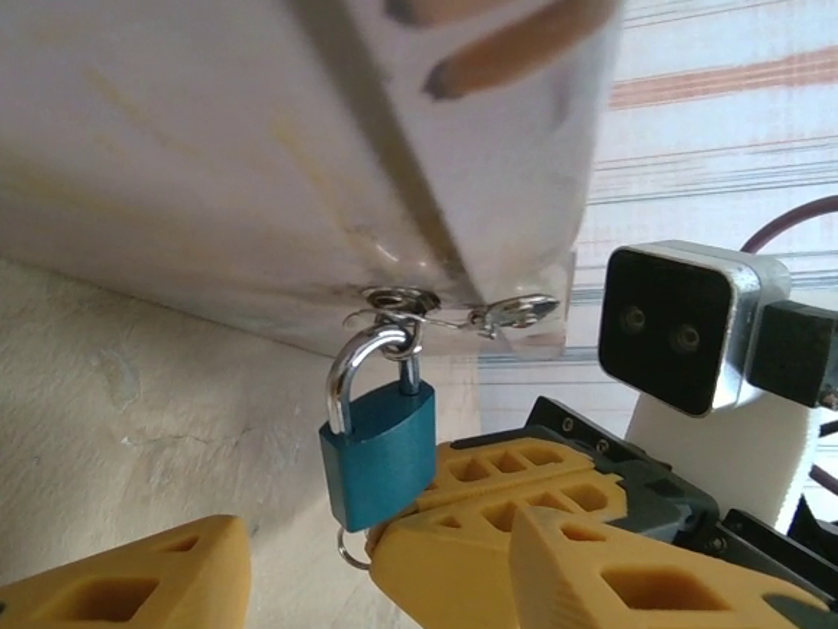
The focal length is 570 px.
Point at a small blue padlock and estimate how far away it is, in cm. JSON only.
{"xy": [377, 437], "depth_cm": 10.6}
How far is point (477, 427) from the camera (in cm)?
62.5
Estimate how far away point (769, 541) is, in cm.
14.9
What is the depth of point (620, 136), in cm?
64.4
